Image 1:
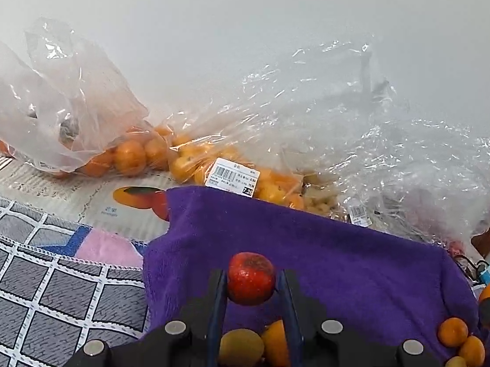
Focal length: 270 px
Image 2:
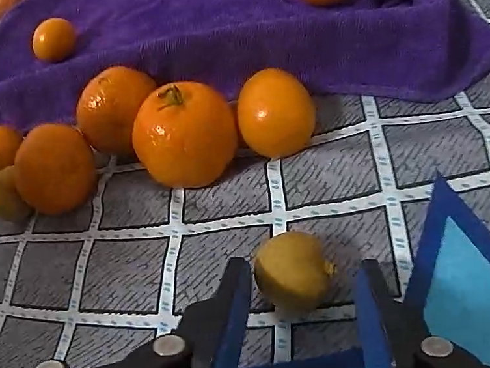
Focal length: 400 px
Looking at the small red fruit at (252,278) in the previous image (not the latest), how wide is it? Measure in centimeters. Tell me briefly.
Looks like 2.0 cm.

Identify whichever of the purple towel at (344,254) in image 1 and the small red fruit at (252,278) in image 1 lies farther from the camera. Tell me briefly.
The purple towel is the farther one.

